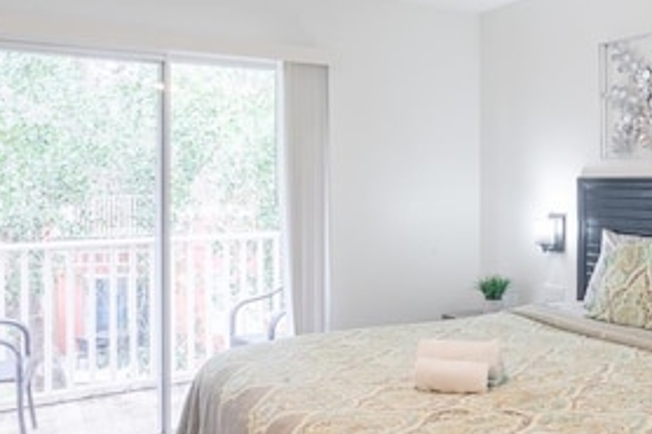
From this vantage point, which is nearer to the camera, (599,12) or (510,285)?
(599,12)

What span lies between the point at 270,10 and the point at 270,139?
746 millimetres

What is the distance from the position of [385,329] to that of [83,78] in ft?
6.90

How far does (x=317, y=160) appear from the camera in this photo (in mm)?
4269

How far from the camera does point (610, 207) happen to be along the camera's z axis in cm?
355

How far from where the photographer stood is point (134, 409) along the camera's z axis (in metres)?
4.38

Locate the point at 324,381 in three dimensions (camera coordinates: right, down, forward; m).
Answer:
(0.01, 0.53, 2.34)

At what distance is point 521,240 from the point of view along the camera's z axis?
436 centimetres

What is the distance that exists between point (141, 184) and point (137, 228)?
0.24 metres

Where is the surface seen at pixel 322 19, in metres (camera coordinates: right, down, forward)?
(0.00, -1.19, 4.28)

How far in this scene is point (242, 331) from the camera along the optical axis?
176 inches

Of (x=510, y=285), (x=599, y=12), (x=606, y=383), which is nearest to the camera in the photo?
(x=606, y=383)

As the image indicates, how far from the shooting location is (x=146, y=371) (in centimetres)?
442

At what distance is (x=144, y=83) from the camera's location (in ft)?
13.2

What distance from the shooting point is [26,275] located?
4110 millimetres

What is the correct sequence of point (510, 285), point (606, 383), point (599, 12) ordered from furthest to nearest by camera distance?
point (510, 285) > point (599, 12) > point (606, 383)

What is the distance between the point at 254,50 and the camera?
13.3 ft

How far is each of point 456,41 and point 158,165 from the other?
6.84 feet

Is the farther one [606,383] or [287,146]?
[287,146]

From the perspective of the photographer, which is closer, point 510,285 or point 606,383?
point 606,383

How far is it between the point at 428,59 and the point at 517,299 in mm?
1672

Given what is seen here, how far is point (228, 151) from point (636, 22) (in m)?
2.39

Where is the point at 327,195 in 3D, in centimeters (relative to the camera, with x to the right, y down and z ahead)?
(3, -13, 431)
